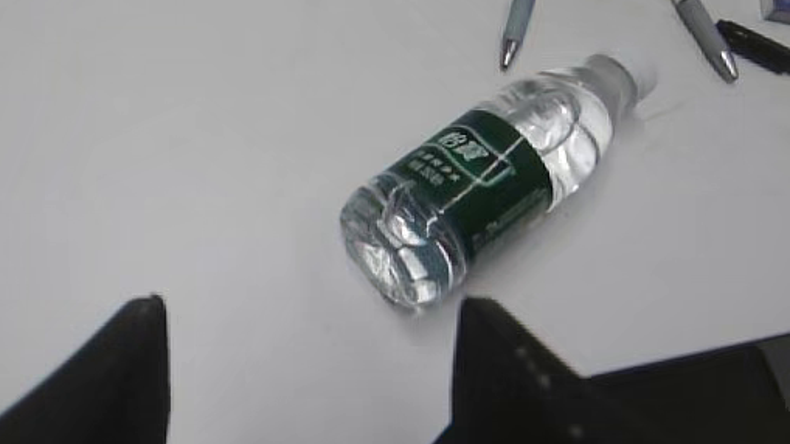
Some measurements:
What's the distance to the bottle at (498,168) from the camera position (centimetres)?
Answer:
32.7 cm
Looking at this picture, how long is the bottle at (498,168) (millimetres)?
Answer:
174 mm
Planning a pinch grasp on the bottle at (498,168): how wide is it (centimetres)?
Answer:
5.5 cm
